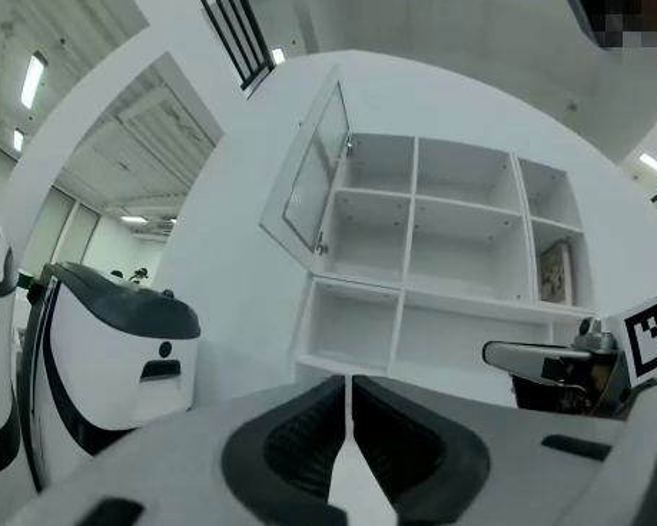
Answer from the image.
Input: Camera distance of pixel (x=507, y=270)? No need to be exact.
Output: 64 cm
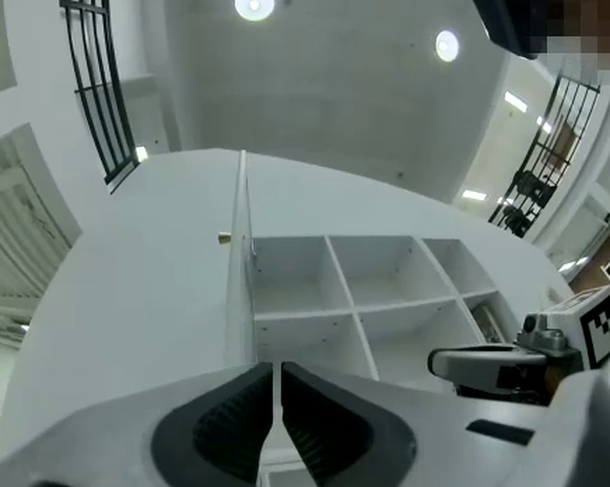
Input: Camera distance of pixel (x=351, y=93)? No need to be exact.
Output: 416 cm
